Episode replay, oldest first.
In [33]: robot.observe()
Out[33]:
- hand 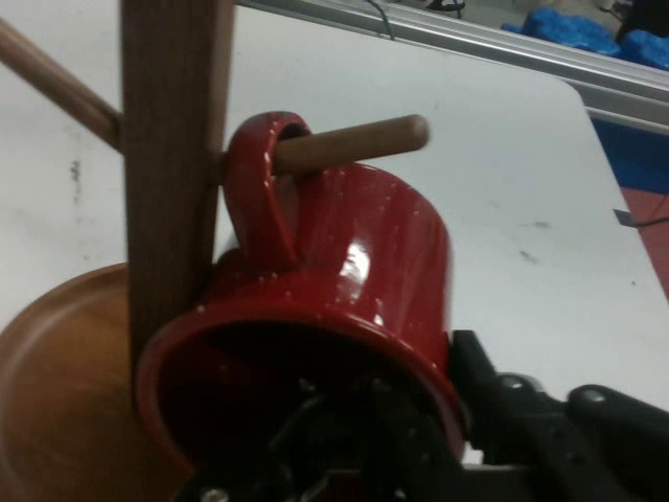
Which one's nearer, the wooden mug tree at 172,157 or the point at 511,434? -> The point at 511,434, it seems.
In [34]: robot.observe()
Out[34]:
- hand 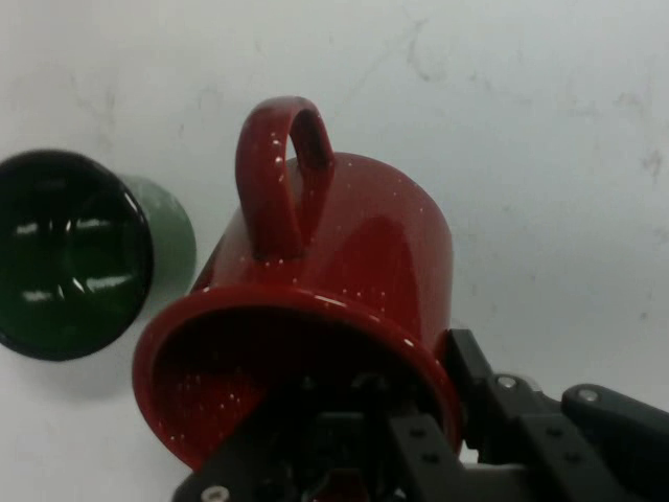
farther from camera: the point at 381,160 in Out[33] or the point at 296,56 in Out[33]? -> Farther: the point at 296,56 in Out[33]
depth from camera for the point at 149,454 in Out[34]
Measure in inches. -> I'd say 14 in.
